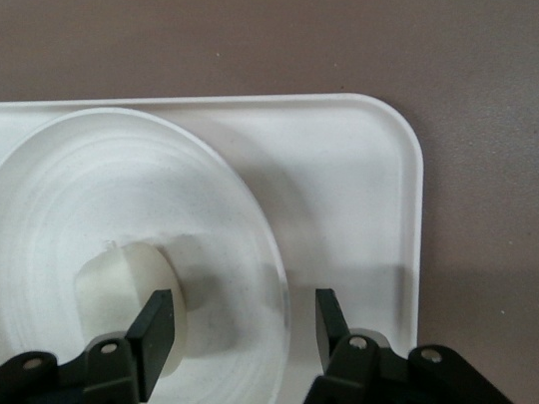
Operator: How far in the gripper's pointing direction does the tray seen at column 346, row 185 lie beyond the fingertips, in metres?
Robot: About 0.025m.
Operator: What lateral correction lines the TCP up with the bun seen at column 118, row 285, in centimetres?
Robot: Left by 6.0cm.
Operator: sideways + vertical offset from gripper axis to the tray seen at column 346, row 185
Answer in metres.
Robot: Right by 0.048m and up by 0.048m.
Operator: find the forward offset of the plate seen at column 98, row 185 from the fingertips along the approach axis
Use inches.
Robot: About 2.5in.
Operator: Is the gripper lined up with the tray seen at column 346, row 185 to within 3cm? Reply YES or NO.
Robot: NO.
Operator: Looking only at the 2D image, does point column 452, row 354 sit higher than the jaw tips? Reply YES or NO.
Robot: NO.
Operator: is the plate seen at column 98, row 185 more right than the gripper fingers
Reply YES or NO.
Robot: NO.
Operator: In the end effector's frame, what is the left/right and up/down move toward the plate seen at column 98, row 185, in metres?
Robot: Left by 0.087m and up by 0.042m.
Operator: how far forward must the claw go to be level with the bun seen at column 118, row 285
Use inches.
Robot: About 0.7in.
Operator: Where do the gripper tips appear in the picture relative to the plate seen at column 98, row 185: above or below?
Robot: Below.
